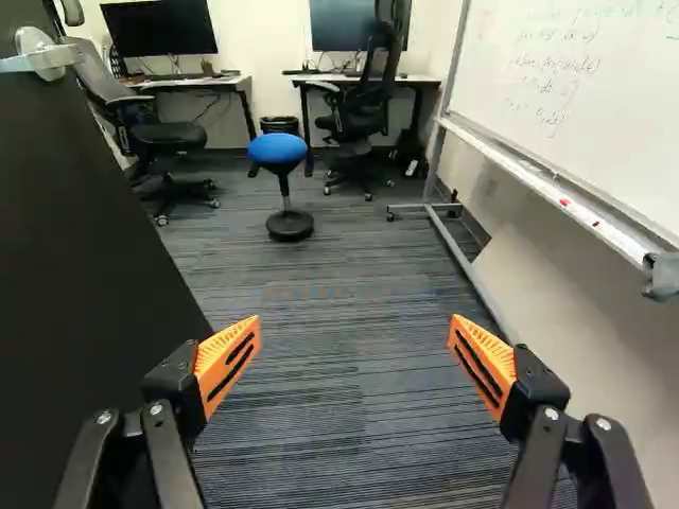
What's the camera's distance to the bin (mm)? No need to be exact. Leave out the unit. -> 2472
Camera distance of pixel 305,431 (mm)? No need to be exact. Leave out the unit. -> 852
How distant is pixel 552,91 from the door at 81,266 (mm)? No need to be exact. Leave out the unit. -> 1260
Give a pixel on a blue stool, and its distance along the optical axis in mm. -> 279,152, 1294 millimeters
